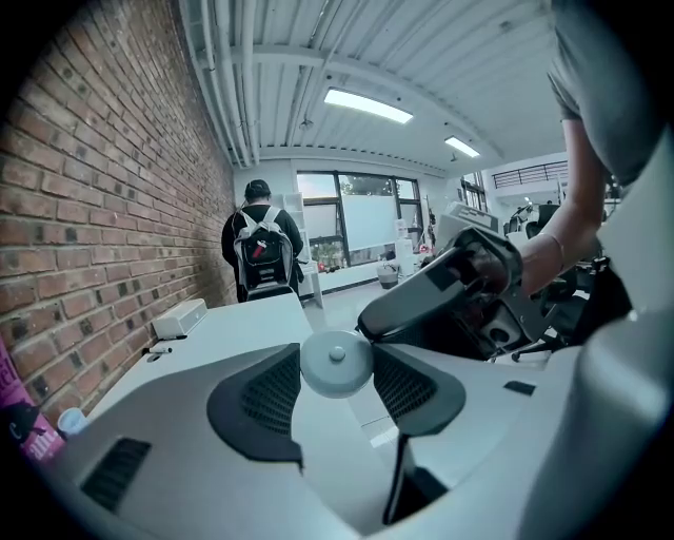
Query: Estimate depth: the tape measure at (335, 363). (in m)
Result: 0.10
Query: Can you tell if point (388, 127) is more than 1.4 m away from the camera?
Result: Yes
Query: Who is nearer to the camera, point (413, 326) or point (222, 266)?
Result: point (413, 326)
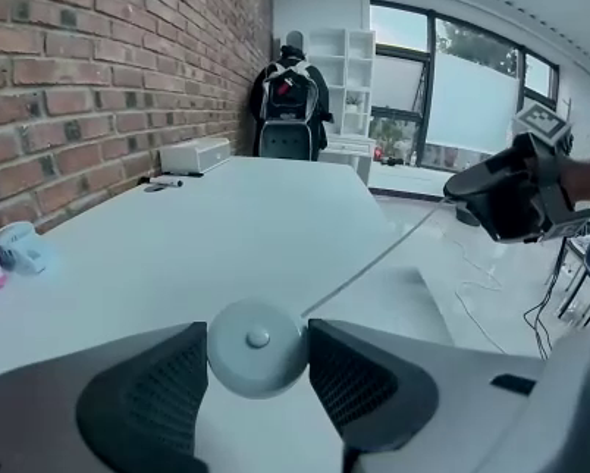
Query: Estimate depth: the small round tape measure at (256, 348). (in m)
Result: 0.09
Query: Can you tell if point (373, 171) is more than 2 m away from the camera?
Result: Yes
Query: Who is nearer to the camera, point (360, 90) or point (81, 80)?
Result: point (81, 80)
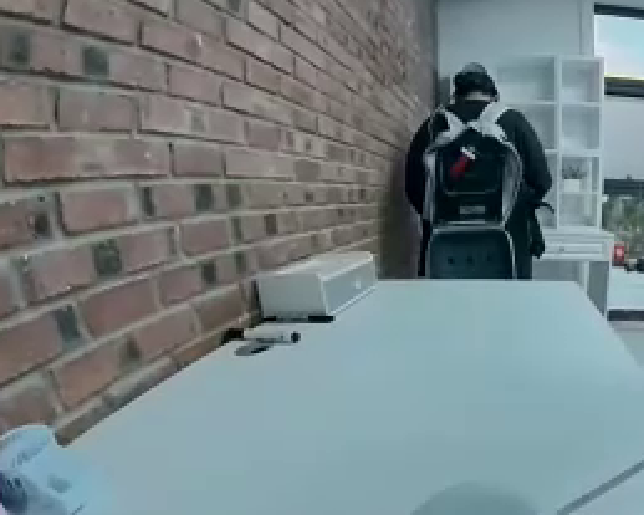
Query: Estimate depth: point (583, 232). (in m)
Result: 1.88
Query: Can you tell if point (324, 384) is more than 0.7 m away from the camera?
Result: No
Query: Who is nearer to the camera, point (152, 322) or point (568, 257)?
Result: point (152, 322)
